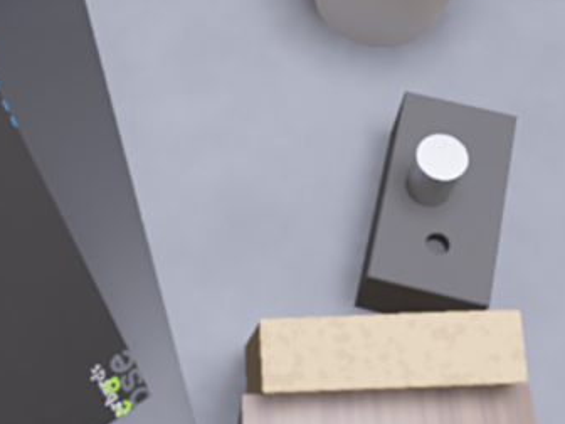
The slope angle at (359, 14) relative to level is 83 deg.
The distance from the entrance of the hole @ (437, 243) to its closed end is 7mm.
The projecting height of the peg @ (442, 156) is 23mm.
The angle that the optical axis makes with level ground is 65 deg.
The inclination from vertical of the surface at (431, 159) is 90 deg.
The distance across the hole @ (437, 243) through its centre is 9mm.
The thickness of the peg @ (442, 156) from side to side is 17mm.
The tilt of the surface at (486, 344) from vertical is 78 deg.
